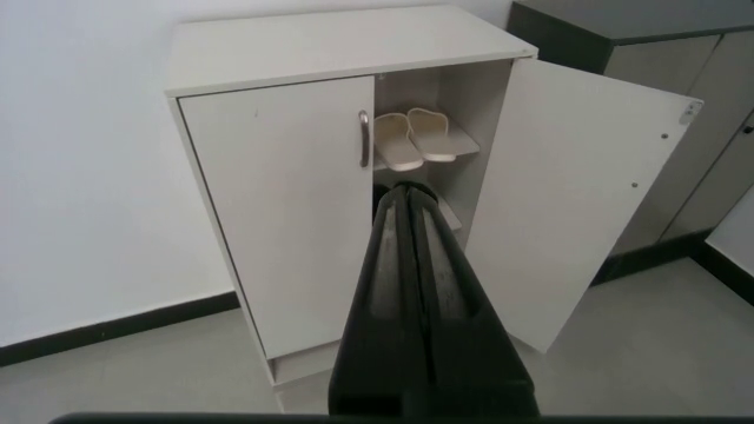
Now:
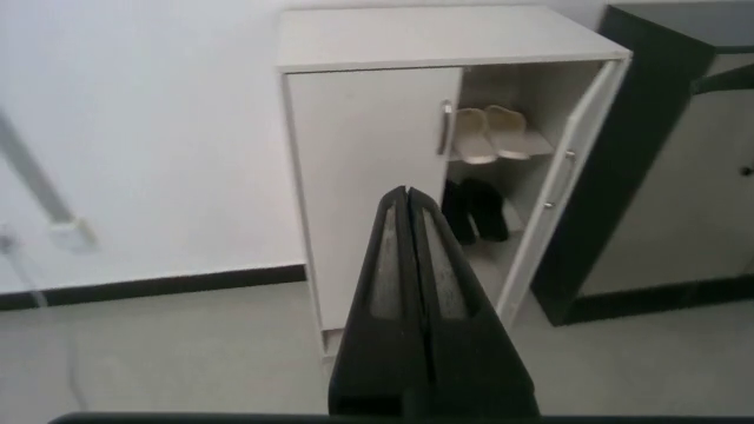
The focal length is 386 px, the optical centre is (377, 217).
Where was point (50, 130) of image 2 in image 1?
out of view
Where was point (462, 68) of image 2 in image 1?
[375, 77]
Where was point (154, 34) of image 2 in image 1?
[22, 57]
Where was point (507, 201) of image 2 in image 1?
[442, 201]
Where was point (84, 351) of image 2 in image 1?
out of view
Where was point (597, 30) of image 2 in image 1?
[506, 28]
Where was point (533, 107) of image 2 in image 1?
[454, 106]
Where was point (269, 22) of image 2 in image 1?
[163, 37]
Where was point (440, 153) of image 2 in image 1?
[363, 165]
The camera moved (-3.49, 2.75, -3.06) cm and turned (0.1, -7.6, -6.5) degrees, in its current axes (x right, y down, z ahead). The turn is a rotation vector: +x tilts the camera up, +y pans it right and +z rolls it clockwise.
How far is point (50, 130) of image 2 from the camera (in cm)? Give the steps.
Same point in image 1: out of view, so can't triangulate
Depth ≈ 80.3 cm
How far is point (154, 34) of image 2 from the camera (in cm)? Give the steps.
Same point in image 1: (22, 57)
Lens distortion: small
Without the rotation = (22, 57) rotated by (-0.1, 7.6, 6.5) degrees = (124, 41)
Shift in x = 124 - 154 = -30 px
Pixels from centre = 124 - 377 = -253 px
Depth = (focal length × move right - pixels from centre × move ahead) / shift = (386 × (-3.49) - (-253) × (-3.06)) / (-30) = (-1347.14 - 774.18) / (-30) = -2121.32 / (-30) = 70.7 cm
